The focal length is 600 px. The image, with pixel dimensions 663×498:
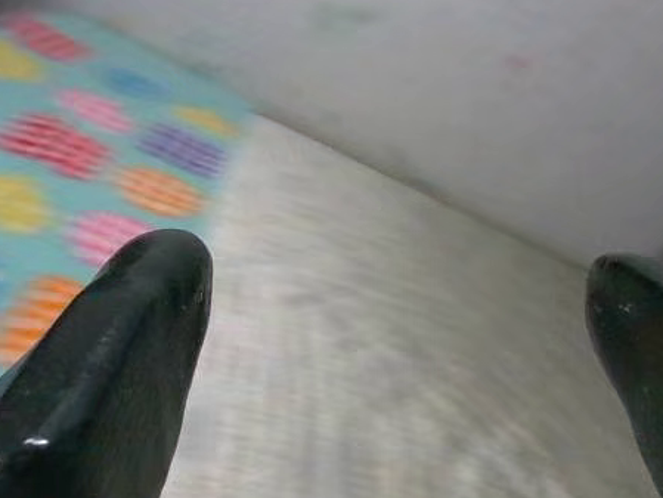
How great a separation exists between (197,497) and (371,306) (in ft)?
1.524

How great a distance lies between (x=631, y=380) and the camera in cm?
8.8

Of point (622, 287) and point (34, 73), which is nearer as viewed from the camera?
point (622, 287)

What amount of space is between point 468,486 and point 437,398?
0.141 meters

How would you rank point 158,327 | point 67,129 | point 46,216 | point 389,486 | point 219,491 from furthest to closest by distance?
point 67,129, point 46,216, point 389,486, point 219,491, point 158,327

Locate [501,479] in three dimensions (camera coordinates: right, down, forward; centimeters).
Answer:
(21.6, 29.1, 75.6)

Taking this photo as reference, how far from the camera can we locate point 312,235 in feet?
3.462

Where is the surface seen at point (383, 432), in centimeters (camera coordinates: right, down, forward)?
(6.4, 22.0, 72.8)

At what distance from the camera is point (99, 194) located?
854mm

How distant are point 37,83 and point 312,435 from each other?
0.746 meters

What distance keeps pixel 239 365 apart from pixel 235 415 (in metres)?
0.077

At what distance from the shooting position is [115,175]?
0.910m

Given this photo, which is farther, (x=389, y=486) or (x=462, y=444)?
(x=462, y=444)

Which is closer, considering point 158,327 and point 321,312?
point 158,327

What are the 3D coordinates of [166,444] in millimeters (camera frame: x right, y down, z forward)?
(-23, 27, 85)

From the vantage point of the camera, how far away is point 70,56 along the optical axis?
3.770 ft

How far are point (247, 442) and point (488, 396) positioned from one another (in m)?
0.422

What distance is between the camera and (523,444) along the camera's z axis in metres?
0.841

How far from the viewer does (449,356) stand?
0.938 metres

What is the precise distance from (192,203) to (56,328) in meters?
0.902

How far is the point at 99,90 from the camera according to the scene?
1.098 m

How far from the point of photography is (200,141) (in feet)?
3.743

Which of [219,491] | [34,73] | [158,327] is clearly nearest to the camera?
[158,327]
